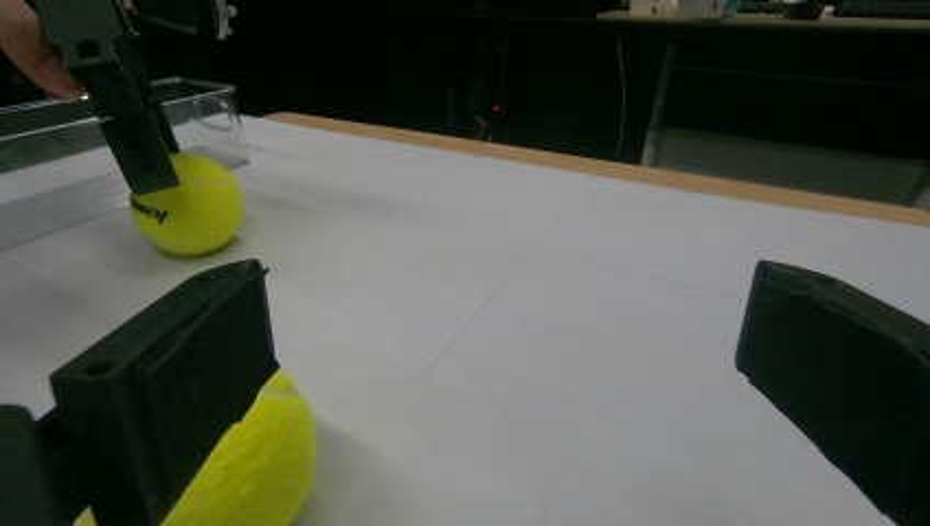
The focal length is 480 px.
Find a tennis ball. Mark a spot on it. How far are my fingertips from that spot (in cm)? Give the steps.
Where the fingertips would meet: pixel (501, 290), depth ≈ 11.2 cm
Tennis ball: pixel (189, 213), depth ≈ 29.3 cm
Forward = object depth − fingertip depth = 29.3 − 11.2 = 18.1 cm
Right of the fingertips ≈ -17.8 cm
Down from the fingertips ≈ -3.7 cm
Total distance = √(forward² + right² + down²) = √(18.1² + (-17.8)² + (-3.7)²) = 25.7 cm
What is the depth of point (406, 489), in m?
0.177
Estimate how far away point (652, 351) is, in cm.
24.2
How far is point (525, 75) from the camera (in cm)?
178.2
